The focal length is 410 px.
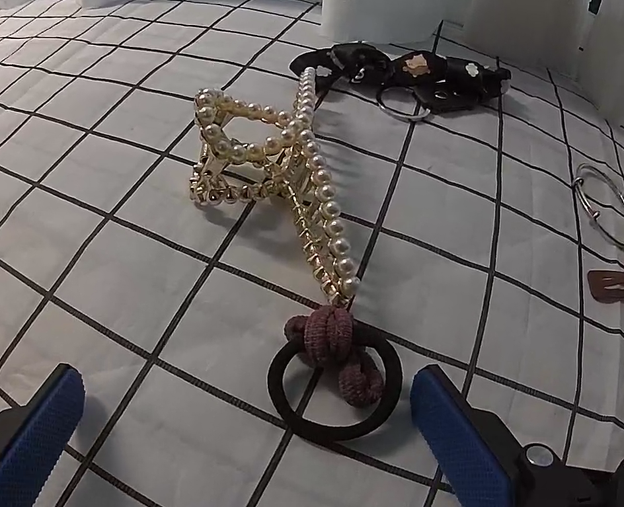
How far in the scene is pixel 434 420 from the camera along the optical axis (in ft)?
0.321

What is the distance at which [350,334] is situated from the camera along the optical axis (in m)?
0.109

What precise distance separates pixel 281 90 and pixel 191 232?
96mm

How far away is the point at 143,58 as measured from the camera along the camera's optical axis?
0.206 metres

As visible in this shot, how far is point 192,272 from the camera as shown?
13.1 centimetres

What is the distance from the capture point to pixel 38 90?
186 mm

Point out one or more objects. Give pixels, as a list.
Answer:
- key ring (403, 116)
- smooth black elastic ring (333, 394)
- knotted mauve fabric hair tie (330, 342)

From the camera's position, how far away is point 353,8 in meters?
0.212

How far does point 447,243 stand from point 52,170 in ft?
0.558

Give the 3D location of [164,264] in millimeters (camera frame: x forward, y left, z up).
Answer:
(132, 50, -4)

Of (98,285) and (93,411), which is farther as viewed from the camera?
(98,285)

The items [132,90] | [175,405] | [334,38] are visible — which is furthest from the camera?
[334,38]

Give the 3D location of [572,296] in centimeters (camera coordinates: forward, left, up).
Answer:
(14.2, -10.9, -1.7)

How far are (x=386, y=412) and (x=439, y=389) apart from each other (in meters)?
0.017

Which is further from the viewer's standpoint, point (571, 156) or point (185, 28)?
point (185, 28)

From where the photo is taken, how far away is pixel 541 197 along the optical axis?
6.75 inches

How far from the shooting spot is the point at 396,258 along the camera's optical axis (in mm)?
143

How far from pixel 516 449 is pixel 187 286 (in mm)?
108
